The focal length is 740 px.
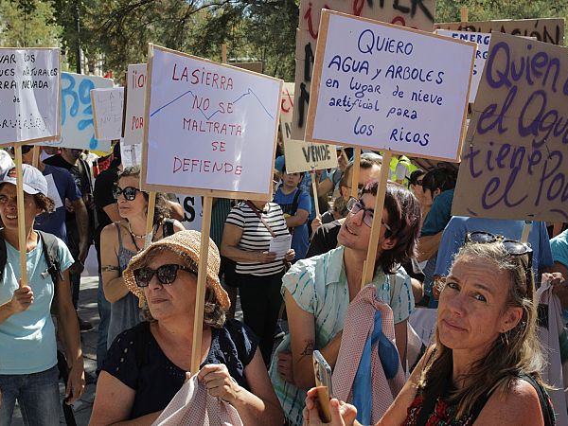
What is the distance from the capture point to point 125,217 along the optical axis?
14.8 feet

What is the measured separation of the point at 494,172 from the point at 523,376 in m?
1.50

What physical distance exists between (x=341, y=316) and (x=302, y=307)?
0.17m

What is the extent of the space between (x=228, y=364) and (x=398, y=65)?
1.43 meters

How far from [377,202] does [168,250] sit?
847 mm

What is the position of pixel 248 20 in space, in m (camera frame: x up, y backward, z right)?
(4.06, -15.73, -0.75)

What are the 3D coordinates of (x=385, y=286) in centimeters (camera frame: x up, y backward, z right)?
(-32, -324, 45)

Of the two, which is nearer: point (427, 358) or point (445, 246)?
point (427, 358)

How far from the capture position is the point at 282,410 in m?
2.95

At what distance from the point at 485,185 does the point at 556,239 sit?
1472 mm

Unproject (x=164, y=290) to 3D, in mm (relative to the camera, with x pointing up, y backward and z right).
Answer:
(-292, -2835, -452)

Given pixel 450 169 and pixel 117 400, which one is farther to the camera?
pixel 450 169

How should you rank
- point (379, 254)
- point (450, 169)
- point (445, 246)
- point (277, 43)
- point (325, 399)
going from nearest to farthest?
point (325, 399) → point (379, 254) → point (445, 246) → point (450, 169) → point (277, 43)

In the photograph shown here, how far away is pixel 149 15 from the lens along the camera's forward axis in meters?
16.8

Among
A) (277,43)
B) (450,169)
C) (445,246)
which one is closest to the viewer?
(445,246)

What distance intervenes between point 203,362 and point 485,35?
3.47 m

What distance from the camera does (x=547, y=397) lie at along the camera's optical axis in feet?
6.95

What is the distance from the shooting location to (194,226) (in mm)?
6974

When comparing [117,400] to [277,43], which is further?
[277,43]

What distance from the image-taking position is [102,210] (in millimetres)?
6980

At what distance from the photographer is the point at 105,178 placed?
6.76 meters

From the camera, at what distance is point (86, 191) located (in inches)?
306

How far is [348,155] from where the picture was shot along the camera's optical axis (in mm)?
9878
